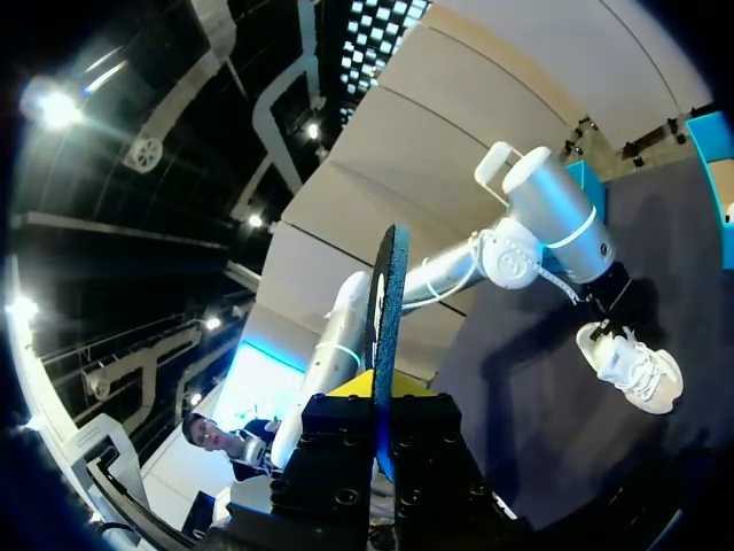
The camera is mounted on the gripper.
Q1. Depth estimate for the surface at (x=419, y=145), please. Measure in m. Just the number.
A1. 1.78

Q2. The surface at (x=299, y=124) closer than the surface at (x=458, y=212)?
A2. no

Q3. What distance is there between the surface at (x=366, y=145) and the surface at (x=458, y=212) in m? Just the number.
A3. 0.98

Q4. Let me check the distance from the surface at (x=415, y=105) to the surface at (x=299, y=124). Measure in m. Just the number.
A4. 4.42

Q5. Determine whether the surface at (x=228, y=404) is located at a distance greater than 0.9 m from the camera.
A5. yes

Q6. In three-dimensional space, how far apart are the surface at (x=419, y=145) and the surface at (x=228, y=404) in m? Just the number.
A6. 2.73

